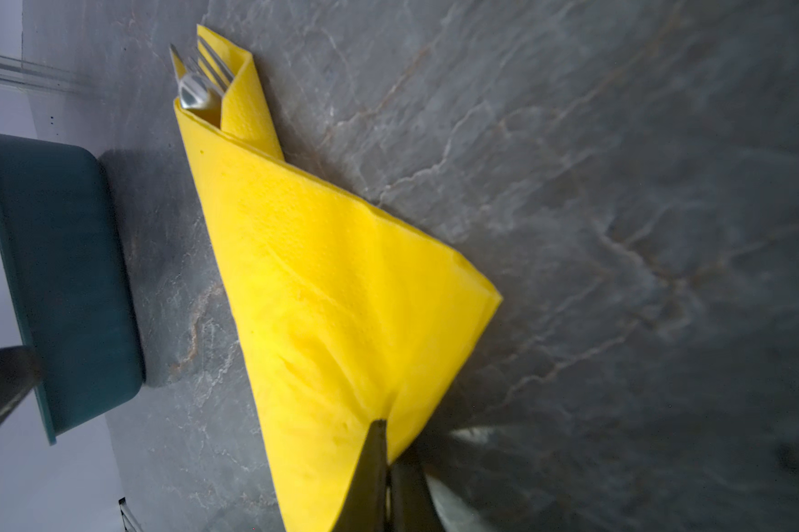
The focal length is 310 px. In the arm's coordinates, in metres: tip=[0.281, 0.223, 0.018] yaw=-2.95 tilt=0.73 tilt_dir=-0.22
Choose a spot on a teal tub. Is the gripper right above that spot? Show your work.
Teal tub: pixel (64, 283)
Spot straight below the gripper: (395, 425)
Offset right in the image ≈ -0.286 m
Offset up in the image ≈ 0.006 m
Image right, in the arm's axes = (cos(yaw), sin(yaw)) = (cos(-2.95), sin(-2.95)) = (-0.982, -0.190)
Image up, in the arm's axes = (-sin(yaw), cos(yaw)) = (0.190, -0.982)
Move = offset right · image right + offset up · image up = -0.286 · (-0.982, -0.190) + 0.006 · (0.190, -0.982) = (0.282, 0.048) m
Target = tip + move = (0.281, 0.223) + (0.282, 0.048) = (0.563, 0.271) m
Distance to move = √(0.282² + 0.048²) = 0.286 m
Lined up (within 0.02 m)? 0.286 ≥ 0.02, so no
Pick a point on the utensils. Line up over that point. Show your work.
Utensils: pixel (198, 82)
Spot straight below the gripper: (395, 425)
Offset right in the image ≈ -0.091 m
Offset up in the image ≈ 0.110 m
Image right, in the arm's axes = (cos(yaw), sin(yaw)) = (cos(-2.95), sin(-2.95)) = (-0.982, -0.190)
Image up, in the arm's axes = (-sin(yaw), cos(yaw)) = (0.190, -0.982)
Move = offset right · image right + offset up · image up = -0.091 · (-0.982, -0.190) + 0.110 · (0.190, -0.982) = (0.110, -0.091) m
Target = tip + move = (0.281, 0.223) + (0.110, -0.091) = (0.391, 0.132) m
Distance to move = √(0.110² + (-0.091)²) = 0.143 m
Lined up before moving (within 0.02 m)? 0.143 ≥ 0.02, so no
